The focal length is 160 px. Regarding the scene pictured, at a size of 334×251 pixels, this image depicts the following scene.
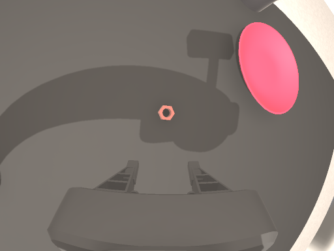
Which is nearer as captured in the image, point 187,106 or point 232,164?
point 187,106

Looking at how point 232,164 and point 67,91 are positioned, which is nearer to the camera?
point 67,91

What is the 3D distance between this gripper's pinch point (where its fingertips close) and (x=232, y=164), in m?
0.174

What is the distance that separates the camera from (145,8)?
0.215m

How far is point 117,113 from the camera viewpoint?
0.714ft

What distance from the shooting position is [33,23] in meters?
0.171

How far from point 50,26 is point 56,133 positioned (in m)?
0.174

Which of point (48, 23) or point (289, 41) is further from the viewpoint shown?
point (289, 41)

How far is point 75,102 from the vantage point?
0.203m

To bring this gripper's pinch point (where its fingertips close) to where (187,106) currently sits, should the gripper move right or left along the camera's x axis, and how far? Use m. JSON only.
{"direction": "right", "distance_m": 0.034}

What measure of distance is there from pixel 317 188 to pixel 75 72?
0.754 m

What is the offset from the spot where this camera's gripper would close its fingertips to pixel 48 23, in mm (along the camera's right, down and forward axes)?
(-190, -200, 36)

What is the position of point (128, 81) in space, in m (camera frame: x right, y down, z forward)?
(-0.054, -0.062, 0.218)

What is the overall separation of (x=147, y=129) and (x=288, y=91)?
29.3 centimetres

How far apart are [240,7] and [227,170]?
33.3cm

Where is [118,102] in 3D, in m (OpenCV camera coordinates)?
(-0.067, -0.031, 0.217)

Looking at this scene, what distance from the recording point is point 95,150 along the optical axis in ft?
0.699

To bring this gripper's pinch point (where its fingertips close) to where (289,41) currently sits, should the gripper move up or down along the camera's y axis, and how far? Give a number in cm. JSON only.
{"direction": "up", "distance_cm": 25.0}

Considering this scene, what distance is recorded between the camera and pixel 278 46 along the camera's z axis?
26.0 cm

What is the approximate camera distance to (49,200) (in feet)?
0.647

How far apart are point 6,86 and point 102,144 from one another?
7.91 inches

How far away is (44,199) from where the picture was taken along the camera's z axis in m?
0.195

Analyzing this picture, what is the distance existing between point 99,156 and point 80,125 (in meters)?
0.051

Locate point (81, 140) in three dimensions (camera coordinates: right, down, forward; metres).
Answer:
(-0.121, 0.021, 0.208)

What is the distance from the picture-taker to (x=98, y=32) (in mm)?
202
